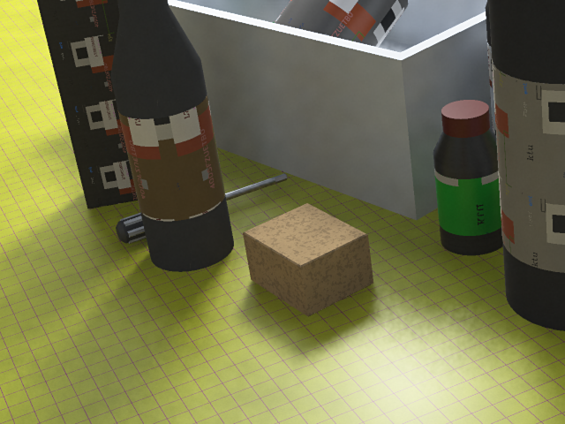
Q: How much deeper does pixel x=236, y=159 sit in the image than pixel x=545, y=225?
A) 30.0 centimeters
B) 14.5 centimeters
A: A) 30.0 centimeters
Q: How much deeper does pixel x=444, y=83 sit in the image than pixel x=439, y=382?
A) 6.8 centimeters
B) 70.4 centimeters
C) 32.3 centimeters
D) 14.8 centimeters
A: D) 14.8 centimeters
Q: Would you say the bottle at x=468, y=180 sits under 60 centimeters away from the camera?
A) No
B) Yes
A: A) No
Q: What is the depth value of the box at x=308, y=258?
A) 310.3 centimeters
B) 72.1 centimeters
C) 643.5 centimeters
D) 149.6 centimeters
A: B) 72.1 centimeters
